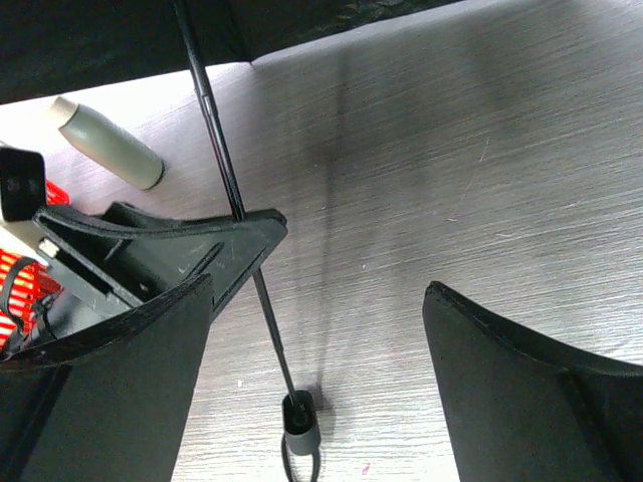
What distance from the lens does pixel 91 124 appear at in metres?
0.517

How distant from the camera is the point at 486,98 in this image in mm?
408

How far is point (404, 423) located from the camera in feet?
1.037

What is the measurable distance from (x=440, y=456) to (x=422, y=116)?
332mm

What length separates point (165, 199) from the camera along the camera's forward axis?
573 millimetres

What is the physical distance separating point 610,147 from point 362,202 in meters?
0.227

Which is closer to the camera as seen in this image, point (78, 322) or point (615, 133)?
point (78, 322)

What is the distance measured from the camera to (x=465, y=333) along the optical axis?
0.106 metres

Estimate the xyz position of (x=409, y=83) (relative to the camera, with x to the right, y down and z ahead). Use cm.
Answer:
(10.2, -18.5, 46.3)

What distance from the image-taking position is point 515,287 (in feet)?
1.056

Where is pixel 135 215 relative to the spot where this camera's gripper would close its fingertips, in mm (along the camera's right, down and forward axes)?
(-123, -35, 112)

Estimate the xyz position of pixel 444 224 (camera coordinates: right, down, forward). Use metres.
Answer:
(0.115, -0.015, 0.371)

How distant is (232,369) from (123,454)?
337 mm

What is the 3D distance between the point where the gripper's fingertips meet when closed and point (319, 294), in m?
0.252

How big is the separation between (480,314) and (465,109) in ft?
1.188

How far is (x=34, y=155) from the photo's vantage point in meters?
0.238

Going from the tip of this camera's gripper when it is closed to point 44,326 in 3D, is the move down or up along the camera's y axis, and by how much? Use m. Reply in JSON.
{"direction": "down", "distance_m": 0.031}

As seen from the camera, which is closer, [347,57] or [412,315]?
[412,315]

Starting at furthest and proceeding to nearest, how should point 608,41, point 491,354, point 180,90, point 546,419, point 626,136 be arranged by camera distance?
point 180,90, point 608,41, point 626,136, point 491,354, point 546,419

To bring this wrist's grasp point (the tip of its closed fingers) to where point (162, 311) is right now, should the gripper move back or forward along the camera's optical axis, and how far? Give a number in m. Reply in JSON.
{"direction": "back", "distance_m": 0.042}

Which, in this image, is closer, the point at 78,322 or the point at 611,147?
the point at 78,322

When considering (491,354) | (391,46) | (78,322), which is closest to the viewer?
(491,354)

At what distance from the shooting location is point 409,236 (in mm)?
382

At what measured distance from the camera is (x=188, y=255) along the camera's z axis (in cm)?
20.9

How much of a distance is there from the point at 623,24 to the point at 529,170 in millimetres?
176

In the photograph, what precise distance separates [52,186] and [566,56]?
2.475 feet

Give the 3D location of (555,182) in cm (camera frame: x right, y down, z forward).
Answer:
(20.4, -5.1, 34.3)
